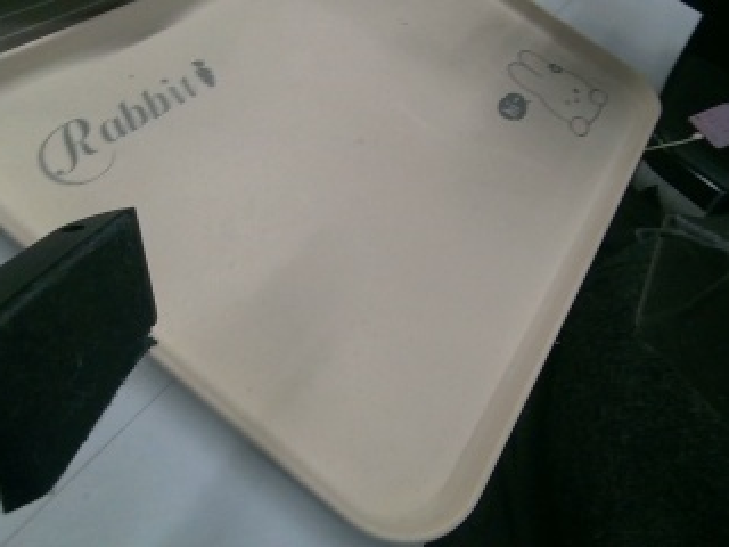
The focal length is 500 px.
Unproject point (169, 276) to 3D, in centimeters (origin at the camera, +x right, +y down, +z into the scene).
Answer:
(-7.8, 0.1, 19.7)

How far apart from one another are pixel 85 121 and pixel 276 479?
0.18 m

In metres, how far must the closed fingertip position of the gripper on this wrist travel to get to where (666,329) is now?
0.05

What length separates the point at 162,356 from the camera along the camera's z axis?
0.17 meters

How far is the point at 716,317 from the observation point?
7.0 centimetres

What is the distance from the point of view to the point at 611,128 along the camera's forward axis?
13.56 inches

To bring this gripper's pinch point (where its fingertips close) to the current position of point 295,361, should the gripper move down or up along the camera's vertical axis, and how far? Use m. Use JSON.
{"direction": "down", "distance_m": 0.039}

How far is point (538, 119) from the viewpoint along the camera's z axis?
32.4 centimetres

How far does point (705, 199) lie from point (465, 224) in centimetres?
70.6

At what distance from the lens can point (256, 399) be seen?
0.597 ft

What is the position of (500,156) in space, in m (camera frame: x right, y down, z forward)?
(0.080, -0.070, 0.294)

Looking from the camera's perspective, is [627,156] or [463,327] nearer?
[463,327]

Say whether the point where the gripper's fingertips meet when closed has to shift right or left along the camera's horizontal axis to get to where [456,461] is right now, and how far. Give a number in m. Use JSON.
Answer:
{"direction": "right", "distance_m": 0.031}

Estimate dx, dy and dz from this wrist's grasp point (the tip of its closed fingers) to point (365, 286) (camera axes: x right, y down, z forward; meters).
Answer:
(-0.004, 0.010, 0.113)

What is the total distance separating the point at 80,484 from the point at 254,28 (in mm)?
249

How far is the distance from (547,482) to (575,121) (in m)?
0.23

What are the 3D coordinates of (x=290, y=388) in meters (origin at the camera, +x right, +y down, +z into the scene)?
(-0.028, 0.044, 0.188)

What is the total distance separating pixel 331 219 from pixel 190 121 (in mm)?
84

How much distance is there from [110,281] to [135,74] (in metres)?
0.21

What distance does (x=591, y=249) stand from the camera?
0.864 feet

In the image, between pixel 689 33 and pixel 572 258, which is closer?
pixel 572 258

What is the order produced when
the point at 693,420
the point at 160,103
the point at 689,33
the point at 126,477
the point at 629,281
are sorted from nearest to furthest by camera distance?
the point at 126,477 → the point at 693,420 → the point at 160,103 → the point at 629,281 → the point at 689,33

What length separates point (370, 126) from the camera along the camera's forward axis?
0.27 m

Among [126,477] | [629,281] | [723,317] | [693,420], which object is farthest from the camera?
[629,281]

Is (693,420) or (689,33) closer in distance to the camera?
(693,420)

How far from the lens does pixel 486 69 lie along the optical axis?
335mm

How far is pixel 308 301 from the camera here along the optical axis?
0.685 feet
